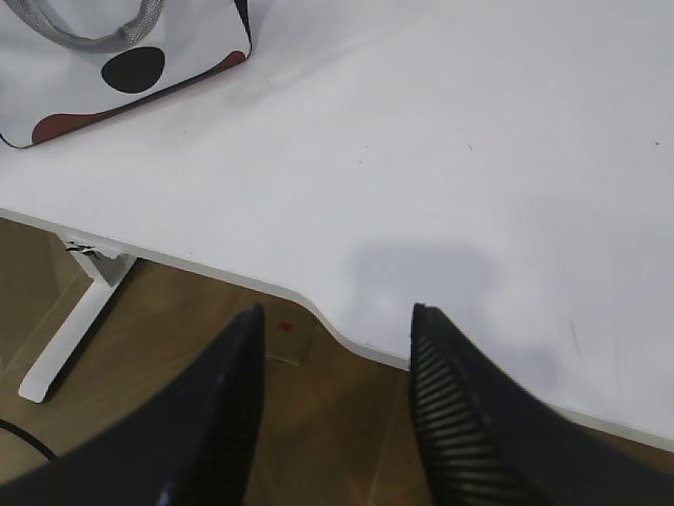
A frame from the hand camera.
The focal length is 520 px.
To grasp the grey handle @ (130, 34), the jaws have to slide left.
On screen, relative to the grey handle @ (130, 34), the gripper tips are lower.
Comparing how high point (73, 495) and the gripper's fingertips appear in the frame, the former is lower.
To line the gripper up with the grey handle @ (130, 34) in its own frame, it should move 15.3 cm to the left and 4.6 cm up.
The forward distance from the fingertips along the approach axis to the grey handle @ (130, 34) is 34.0 cm.
